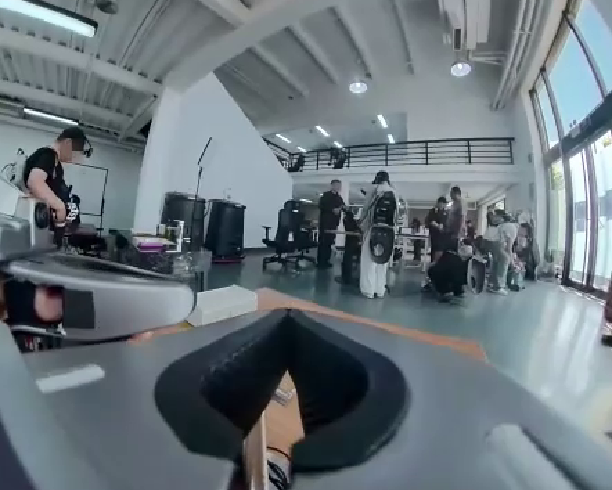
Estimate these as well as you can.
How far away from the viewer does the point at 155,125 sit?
Estimated at 185.5 centimeters.
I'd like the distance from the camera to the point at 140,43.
Somewhere near 119.6 centimeters.
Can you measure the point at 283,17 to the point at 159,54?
roughly 165.0 centimeters
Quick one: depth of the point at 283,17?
The camera is 95.9 centimeters from the point at 283,17.
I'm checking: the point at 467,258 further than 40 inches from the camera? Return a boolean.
True
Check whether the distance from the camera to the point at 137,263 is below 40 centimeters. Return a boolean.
False
